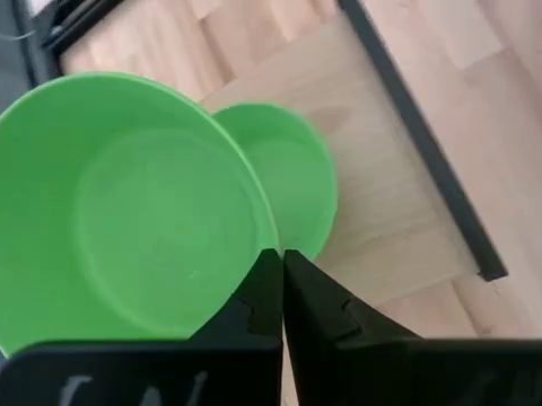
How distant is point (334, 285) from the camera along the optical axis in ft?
0.267

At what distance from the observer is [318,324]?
0.067 meters

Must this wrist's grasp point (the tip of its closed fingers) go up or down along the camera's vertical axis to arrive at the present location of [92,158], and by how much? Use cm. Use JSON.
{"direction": "up", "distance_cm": 4.0}

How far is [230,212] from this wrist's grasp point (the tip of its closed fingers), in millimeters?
50

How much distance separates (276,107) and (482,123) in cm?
23.6

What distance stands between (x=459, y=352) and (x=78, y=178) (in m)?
0.163

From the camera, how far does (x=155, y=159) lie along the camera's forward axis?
15.6 cm

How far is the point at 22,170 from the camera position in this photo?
14.0 cm

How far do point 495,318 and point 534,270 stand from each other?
5.4 cm

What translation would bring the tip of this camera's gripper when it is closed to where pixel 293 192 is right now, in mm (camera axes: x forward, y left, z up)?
(127, -10, 27)

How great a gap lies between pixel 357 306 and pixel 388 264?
0.175m

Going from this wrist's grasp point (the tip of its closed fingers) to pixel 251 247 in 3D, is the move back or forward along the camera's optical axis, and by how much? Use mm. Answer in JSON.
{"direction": "forward", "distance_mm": 42}

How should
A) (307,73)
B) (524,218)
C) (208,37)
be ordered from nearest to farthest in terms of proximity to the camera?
(307,73) → (524,218) → (208,37)

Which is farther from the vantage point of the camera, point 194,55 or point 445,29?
point 194,55

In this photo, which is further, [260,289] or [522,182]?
[522,182]

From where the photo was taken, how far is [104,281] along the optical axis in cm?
16.5

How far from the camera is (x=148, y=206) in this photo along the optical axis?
6.34 inches

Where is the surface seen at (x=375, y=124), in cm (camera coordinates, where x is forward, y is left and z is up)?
(24.6, -6.9, 5.2)

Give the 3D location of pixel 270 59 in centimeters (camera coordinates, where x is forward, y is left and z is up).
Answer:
(27.8, 0.1, 10.9)

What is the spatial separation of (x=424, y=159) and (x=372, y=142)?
48 millimetres

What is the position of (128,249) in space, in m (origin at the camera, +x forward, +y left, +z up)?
(0.165, 0.066, -0.022)

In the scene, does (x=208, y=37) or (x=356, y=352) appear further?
(x=208, y=37)

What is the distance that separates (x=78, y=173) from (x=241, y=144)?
11.9cm

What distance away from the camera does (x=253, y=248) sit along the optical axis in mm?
151

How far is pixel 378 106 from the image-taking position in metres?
0.246

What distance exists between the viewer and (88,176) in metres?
0.159

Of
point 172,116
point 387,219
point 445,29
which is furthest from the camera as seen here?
point 445,29
